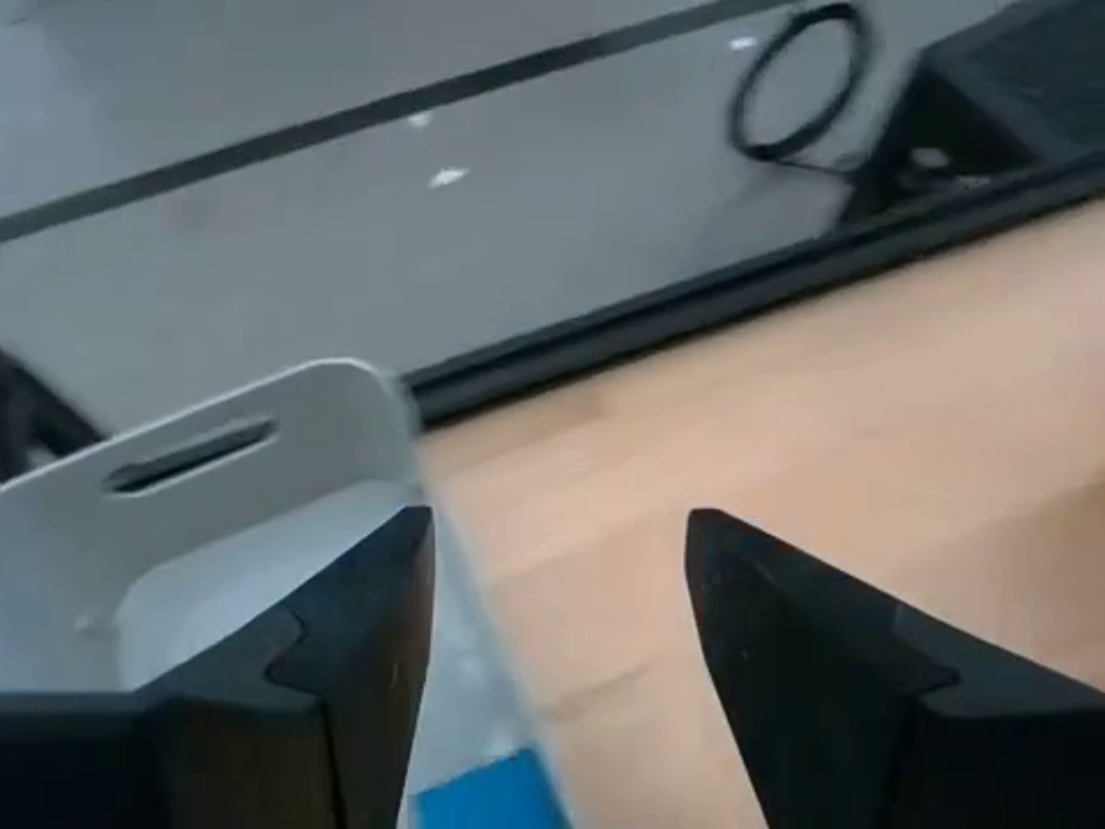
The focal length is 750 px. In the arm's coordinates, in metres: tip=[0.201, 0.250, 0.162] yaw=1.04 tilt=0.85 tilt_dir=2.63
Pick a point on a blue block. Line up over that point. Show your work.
Blue block: pixel (498, 795)
Going straight down, the gripper lands at: (526, 712)
Error right in the picture ≈ -0.010 m
Error up in the picture ≈ -0.027 m
Picture right, in the arm's axes = (cos(yaw), sin(yaw)) = (cos(1.04), sin(1.04)) = (0.506, 0.862)
Picture up, in the arm's axes = (-sin(yaw), cos(yaw)) = (-0.862, 0.506)
Move = error right · picture right + error up · picture up = -0.010 · (0.506, 0.862) + (-0.027) · (-0.862, 0.506) = (0.018, -0.022) m
New position = tip + move = (0.201, 0.250) + (0.018, -0.022) = (0.219, 0.228) m
Distance to move = √(0.018² + (-0.022)²) = 0.028 m
Lined up to begin with (within 0.02 m)? 0.028 ≥ 0.02, so no
